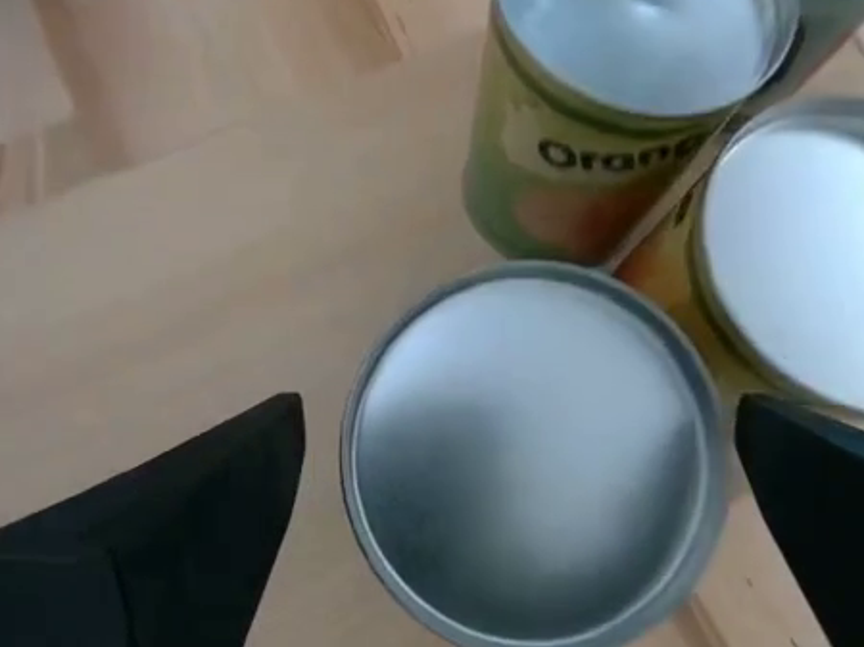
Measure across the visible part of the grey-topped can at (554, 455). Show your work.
Physical size ~ 6.5 cm
Edges: (342, 455), (722, 455)
Size in pixels = 722 - 342 = 380 px
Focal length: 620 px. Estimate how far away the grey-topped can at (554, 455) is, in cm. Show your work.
Depth = focal length * physical size / size in pixels = 620 * 6.5 / 380 = 10.6 cm
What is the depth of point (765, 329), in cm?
11.5
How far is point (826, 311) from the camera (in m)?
0.117
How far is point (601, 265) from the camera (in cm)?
22.1
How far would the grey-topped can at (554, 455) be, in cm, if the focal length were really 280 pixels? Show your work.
Depth = focal length * physical size / size in pixels = 280 * 6.5 / 380 = 4.8 cm
